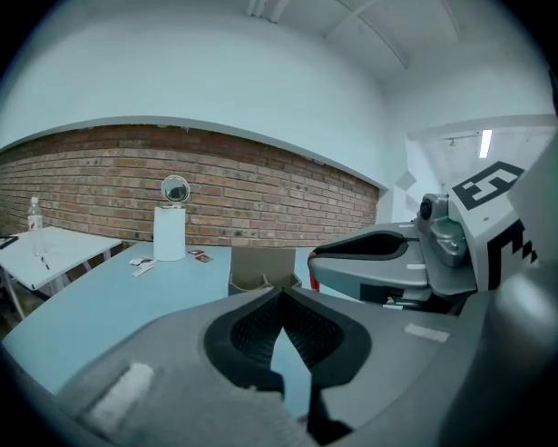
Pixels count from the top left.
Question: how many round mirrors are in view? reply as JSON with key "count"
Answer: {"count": 1}

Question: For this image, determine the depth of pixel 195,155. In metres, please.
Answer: 0.645

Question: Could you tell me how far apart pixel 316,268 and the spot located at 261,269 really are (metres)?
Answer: 0.210

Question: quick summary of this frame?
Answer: A wide-angle wrist view shows gripper jaws over a pale blue table, with a second gripper at the right, a few items on the table and a brick and white wall behind.

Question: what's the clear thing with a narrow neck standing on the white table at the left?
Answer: It's a plastic bottle.

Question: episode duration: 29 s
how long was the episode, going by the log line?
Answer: The episode lasted 29 seconds.

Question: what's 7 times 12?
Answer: 84

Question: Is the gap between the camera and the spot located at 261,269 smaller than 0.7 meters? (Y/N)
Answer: Y

